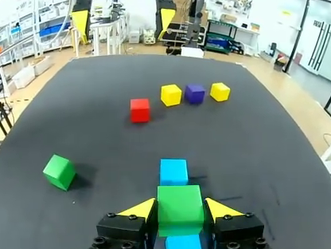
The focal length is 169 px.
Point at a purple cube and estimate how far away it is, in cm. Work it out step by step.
Pixel: (195, 93)
Edges: (193, 104), (195, 84)
Size in pixels = sqrt((195 - 193)^2 + (104 - 84)^2) = 20 px
Real size: about 4.2 cm
Distance = focal length * real size / size in pixels = 169 * 4.2 / 20 = 35.5 cm
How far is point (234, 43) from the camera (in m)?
3.76
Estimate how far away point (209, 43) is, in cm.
357.4
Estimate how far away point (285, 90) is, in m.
2.65
